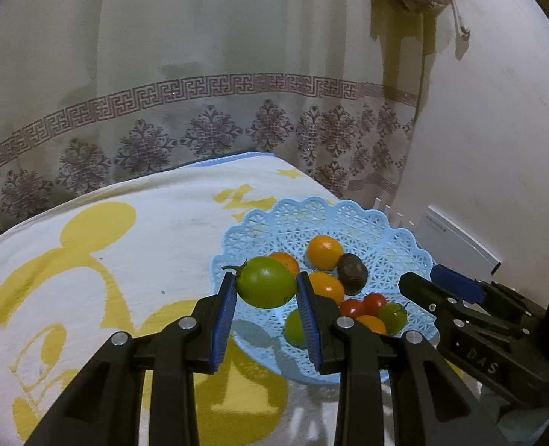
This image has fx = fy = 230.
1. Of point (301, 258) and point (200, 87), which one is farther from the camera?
point (200, 87)
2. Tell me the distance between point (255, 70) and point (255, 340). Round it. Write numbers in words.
fifty-two centimetres
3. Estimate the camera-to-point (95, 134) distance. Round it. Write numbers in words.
thirty-four centimetres
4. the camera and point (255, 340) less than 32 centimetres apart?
yes
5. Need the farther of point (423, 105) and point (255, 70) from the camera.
point (423, 105)
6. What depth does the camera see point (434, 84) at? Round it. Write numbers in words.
sixty-one centimetres
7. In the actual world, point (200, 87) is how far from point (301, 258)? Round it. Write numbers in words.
forty-one centimetres
